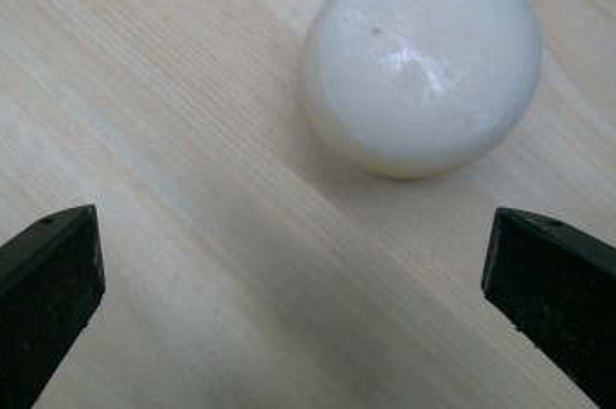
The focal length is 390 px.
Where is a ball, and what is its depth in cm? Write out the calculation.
Pixel: (422, 72)
Edge pixels: (302, 78), (537, 78)
Span in pixels = 537 - 302 = 235 px
Real span ≈ 6.4 cm
Depth = focal length × real span / span in pixels = 390 × 6.4 / 235 = 10.6 cm
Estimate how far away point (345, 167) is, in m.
0.143
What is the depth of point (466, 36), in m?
0.103
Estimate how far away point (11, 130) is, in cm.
15.7
